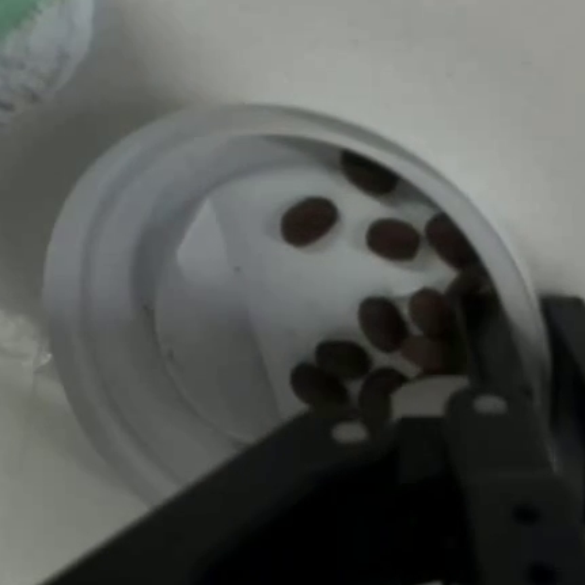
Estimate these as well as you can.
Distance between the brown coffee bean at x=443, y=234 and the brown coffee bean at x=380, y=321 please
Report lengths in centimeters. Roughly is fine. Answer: 2 cm
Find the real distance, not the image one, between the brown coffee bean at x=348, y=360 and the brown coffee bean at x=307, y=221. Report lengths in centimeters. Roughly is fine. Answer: 3 cm
